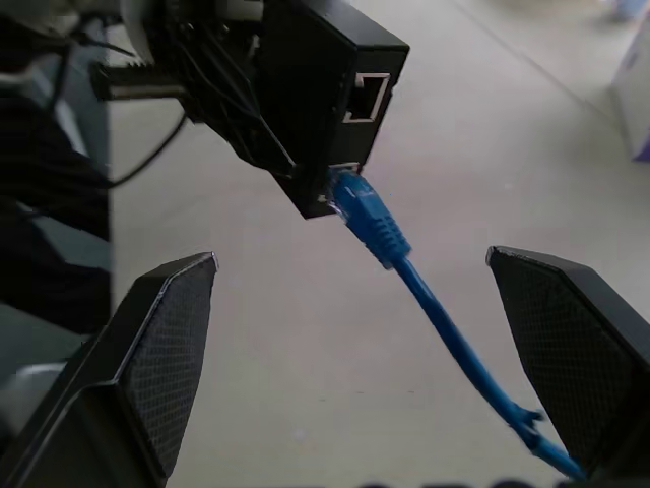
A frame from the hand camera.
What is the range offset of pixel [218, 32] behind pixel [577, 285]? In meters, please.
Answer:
0.073 meters.
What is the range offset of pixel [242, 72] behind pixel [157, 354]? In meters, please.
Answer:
0.064 meters.
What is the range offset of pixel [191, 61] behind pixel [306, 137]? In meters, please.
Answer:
0.021 meters.
